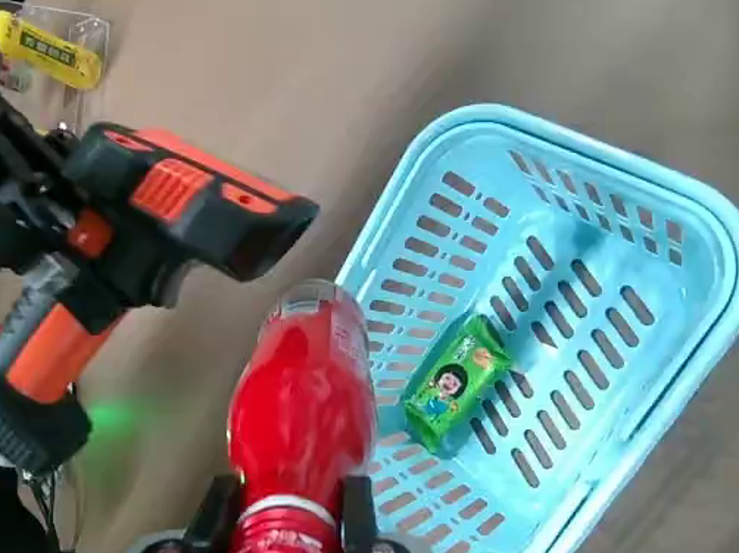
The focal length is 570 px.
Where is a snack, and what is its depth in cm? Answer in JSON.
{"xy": [455, 386], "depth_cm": 52.9}
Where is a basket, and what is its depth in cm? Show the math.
Location: (677, 228)
Edges: (350, 250), (667, 427)
Span in pixels = √((667 − 350)² + (427 − 250)²) = 363 px
Real span ≈ 23.2 cm
Depth = focal length × real span / span in pixels = 570 × 23.2 / 363 = 36.4 cm
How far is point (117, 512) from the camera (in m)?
0.861
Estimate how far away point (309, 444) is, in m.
0.154
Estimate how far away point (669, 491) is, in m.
0.455
